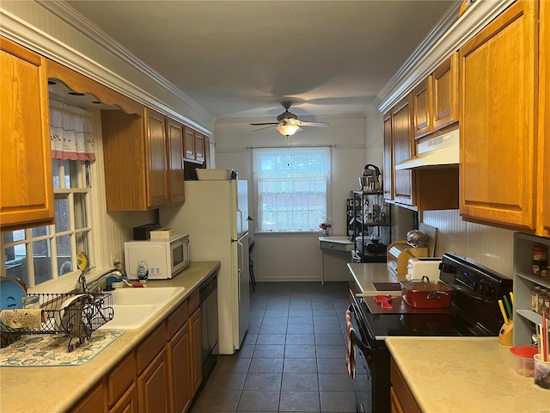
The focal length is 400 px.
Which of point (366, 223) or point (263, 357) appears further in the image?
point (366, 223)

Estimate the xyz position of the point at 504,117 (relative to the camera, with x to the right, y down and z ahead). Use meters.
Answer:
(0.78, -0.30, 1.35)

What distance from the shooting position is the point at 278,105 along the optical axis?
5137 mm

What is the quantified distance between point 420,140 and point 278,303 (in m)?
3.44

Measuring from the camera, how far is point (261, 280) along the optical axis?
251 inches

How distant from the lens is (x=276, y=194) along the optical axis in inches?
247

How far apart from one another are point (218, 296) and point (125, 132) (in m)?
1.72

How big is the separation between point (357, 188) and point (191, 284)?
3868 mm

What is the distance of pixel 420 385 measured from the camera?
1412mm

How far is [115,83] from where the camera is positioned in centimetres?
242

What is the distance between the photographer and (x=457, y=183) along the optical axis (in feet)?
8.41

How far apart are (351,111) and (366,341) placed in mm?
4400

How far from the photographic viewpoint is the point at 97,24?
249 cm

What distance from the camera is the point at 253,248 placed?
6.24 metres

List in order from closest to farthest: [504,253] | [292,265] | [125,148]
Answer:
[504,253]
[125,148]
[292,265]

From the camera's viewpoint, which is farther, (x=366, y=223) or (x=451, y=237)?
(x=366, y=223)

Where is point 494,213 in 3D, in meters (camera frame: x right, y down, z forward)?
(0.80, 0.03, 1.44)

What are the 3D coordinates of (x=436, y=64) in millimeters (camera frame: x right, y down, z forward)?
(837, -739, 2055)

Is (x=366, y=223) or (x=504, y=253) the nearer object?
(x=504, y=253)

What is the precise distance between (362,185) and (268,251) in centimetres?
231

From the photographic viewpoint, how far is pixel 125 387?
181cm

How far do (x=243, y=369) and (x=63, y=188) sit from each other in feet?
6.78

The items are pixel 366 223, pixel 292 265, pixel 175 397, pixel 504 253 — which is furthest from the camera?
pixel 292 265
